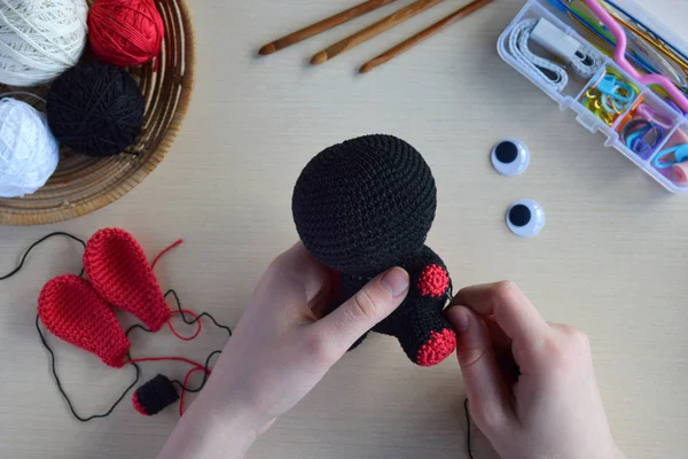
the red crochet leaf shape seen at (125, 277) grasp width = 3.9 centimetres
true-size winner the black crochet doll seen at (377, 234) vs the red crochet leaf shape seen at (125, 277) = the black crochet doll
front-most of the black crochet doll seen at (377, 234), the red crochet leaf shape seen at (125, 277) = the black crochet doll
